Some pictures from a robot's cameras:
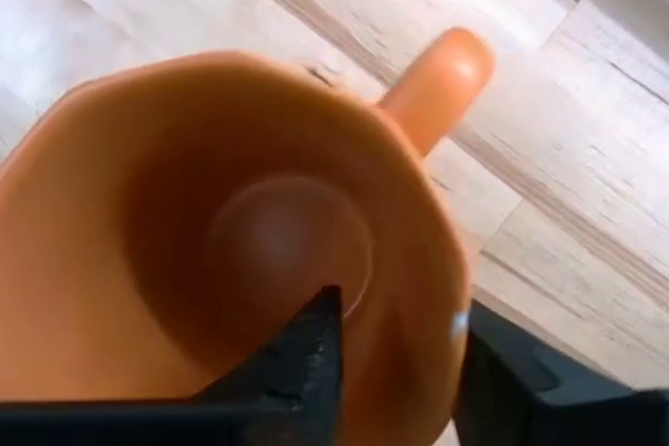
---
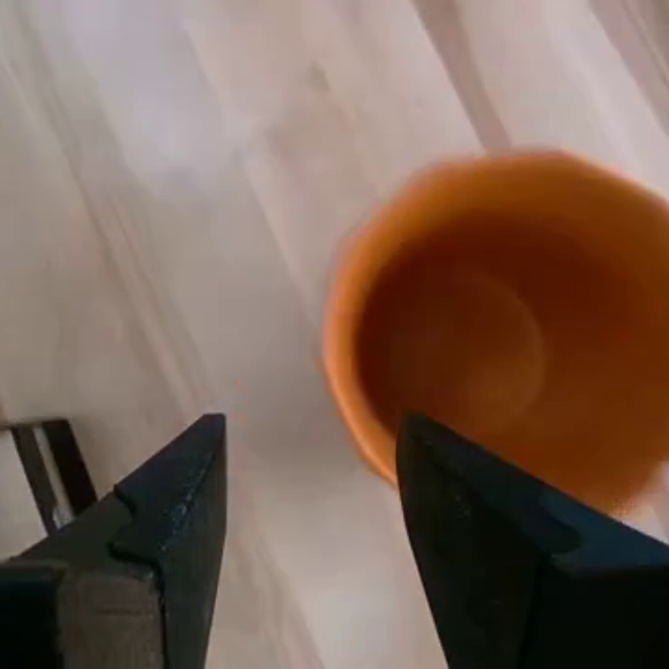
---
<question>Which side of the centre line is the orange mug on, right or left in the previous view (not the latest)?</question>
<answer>left</answer>
